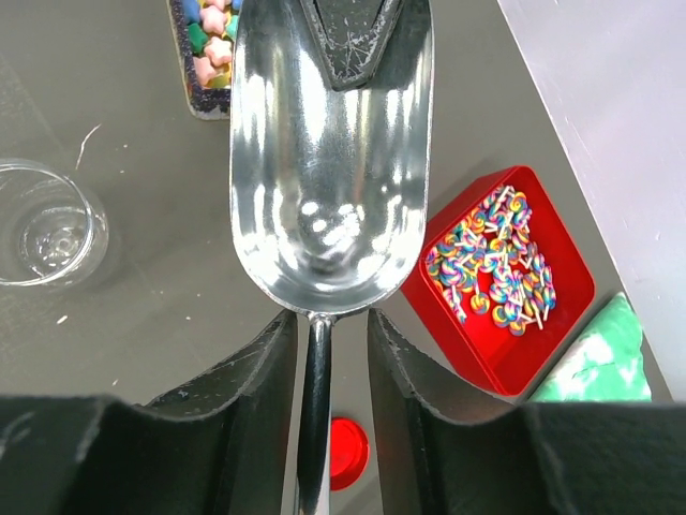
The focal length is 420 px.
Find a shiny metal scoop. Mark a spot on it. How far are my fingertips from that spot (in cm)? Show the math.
Where the fingertips would meet: at (332, 318), depth: about 14.9 cm
Shiny metal scoop: at (329, 165), depth: about 13.4 cm
Ahead = object depth - fingertip depth = 13.4 - 14.9 = -1.5 cm
Right of the fingertips: about -0.1 cm
Down from the fingertips: about -5.0 cm
Total distance = sqrt(ahead^2 + right^2 + down^2) = sqrt((-1.5)^2 + (-0.1)^2 + (-5.0)^2) = 5.2 cm
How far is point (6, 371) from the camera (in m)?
0.30
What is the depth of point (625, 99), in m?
0.47
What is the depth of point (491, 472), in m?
0.04
